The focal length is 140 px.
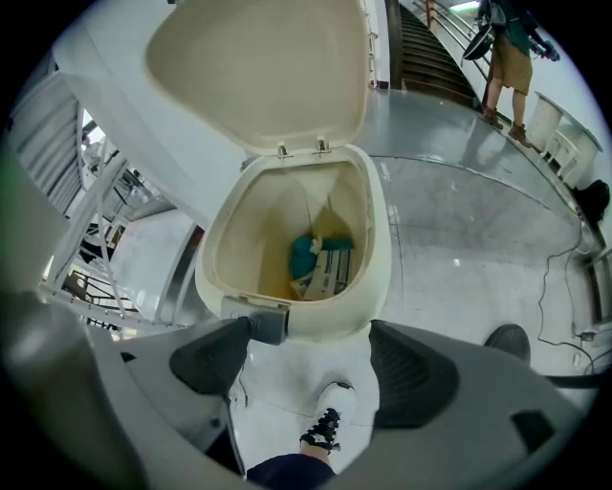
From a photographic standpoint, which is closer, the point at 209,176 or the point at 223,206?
the point at 223,206

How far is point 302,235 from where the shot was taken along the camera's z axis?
43.6cm

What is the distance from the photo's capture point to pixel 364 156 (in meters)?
0.183

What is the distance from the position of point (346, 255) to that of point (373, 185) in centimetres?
28.7

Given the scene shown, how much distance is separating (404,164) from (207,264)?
500mm

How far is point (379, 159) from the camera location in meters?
0.340

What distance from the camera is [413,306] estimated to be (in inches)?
15.85

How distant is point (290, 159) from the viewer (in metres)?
0.233

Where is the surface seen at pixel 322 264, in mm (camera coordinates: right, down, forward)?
(43, 55, 417)

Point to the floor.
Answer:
(460,239)

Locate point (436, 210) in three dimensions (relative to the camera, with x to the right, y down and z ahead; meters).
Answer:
(0.474, -0.132, 0.418)

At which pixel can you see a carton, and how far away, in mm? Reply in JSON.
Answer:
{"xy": [329, 272], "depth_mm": 406}

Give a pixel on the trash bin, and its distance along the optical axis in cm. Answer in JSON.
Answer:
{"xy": [330, 315], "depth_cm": 10.3}

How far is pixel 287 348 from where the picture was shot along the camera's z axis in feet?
1.456

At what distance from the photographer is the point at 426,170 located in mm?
319

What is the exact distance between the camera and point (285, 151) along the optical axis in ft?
0.753

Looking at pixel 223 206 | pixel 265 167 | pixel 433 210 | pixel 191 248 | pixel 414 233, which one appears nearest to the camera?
pixel 223 206

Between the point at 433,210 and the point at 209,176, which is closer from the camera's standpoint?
the point at 209,176

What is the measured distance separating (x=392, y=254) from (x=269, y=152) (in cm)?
51.3

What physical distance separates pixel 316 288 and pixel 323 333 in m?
0.295

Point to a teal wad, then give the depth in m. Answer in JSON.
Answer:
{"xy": [307, 254], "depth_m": 0.418}

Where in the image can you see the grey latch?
(260,323)
